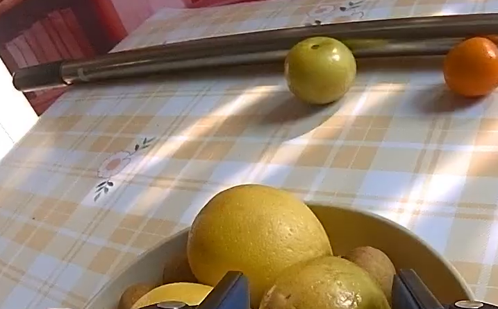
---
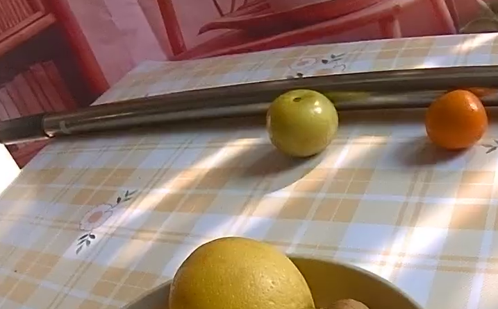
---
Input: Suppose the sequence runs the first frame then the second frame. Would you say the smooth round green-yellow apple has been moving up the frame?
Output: no
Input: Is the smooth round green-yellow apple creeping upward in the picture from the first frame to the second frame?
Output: no
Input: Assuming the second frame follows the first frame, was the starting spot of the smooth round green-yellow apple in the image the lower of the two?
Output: no
